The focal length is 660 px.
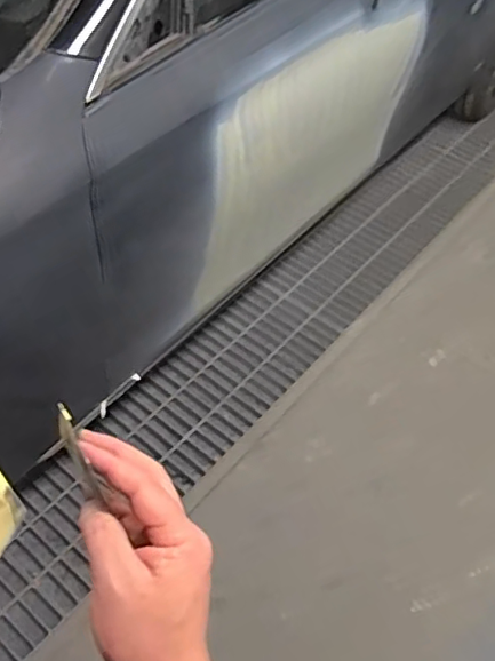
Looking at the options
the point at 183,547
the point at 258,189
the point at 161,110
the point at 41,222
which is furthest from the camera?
the point at 258,189

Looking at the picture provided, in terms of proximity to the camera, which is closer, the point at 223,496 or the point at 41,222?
the point at 41,222

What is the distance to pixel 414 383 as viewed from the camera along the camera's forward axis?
6.132ft

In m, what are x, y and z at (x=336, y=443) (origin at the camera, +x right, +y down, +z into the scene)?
(0.214, 0.284, 1.719)

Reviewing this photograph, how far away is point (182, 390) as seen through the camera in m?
1.792

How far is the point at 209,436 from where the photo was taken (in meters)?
1.697

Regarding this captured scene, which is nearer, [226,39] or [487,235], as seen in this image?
[226,39]

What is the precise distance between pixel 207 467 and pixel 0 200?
3.083ft

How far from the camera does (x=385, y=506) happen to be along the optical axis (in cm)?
161.7

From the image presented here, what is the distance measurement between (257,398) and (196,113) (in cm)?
85.9

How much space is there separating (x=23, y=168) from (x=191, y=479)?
3.105 ft

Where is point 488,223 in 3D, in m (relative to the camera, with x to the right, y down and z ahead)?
(0.773, -0.351, 2.331)

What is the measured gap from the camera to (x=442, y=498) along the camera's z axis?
1651mm

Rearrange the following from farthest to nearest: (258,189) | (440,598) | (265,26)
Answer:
(440,598) > (258,189) > (265,26)

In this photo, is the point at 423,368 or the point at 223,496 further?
the point at 423,368

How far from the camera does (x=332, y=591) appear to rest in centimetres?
146.0

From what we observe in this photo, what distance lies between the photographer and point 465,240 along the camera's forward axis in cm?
228.0

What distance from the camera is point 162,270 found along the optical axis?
1.193 metres

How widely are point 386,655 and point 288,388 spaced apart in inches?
26.73

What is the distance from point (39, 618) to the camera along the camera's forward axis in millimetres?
1343

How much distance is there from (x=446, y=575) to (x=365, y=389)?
20.25 inches

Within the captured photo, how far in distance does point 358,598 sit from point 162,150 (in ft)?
3.314

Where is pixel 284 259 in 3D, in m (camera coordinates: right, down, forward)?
(0.108, -0.234, 2.219)
